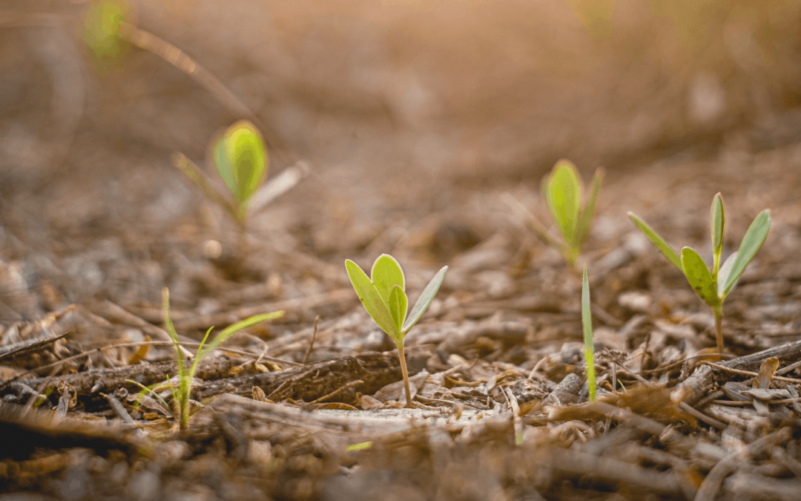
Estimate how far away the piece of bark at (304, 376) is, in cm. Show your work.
Edges: (201, 398), (429, 358)
Real size ≈ 7.9 cm
Size in pixels = √((429 - 201)² + (398 - 358)²) = 231 px
Focal length ≈ 2210 px
Depth = focal length × real size / size in pixels = 2210 × 7.9 / 231 = 75.6 cm
